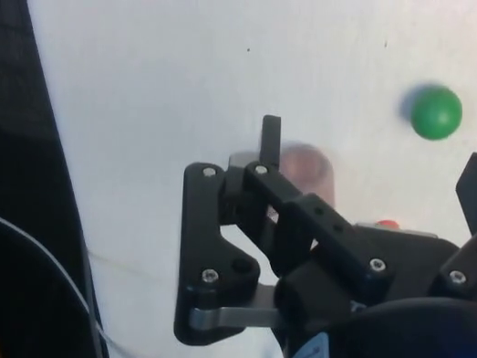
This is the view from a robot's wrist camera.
I'm about to grab the green ball at pixel 436,111. How wide is it? Use centimetres.
Answer:
4.1 centimeters or so.
Depth estimate for the green ball at pixel 436,111, please. Use centimetres.
Answer:
Its depth is about 45.8 centimeters.
